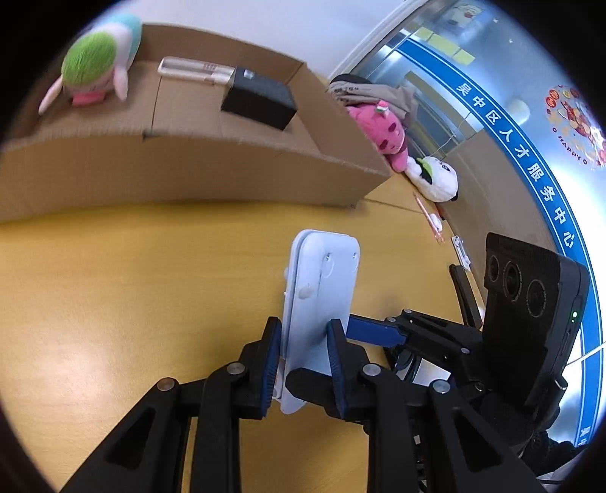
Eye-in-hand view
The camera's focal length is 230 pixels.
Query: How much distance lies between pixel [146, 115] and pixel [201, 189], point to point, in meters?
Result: 0.143
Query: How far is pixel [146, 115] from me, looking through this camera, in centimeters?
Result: 17.5
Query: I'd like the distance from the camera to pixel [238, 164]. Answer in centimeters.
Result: 14.9
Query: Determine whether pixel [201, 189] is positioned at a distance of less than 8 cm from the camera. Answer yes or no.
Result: no
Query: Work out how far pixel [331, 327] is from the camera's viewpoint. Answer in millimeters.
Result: 111
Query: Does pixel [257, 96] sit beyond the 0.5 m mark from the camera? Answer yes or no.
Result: no
